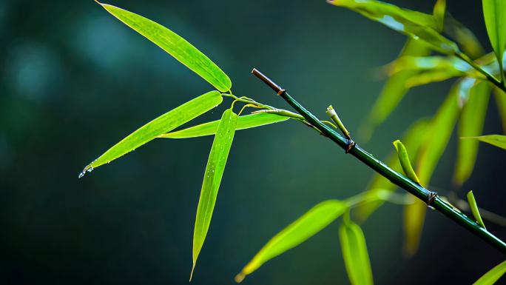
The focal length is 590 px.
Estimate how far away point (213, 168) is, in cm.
27.5
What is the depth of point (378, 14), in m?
0.309
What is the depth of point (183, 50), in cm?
26.8
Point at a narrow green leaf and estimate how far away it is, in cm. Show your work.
Pixel: (212, 180)
Edges: (190, 279), (230, 109)
Apparent size = √((230 − 190)² + (279 − 109)²) = 175 px
Real size ≈ 8.2 cm
Depth = focal length × real size / apparent size = 590 × 8.2 / 175 = 27.6 cm
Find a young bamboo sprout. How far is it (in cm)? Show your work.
Pixel: (475, 209)
Edges: (468, 192), (485, 229)
Apparent size = √((485 − 468)² + (229 − 192)²) = 41 px
Real size ≈ 1.9 cm
Depth = focal length × real size / apparent size = 590 × 1.9 / 41 = 27.3 cm
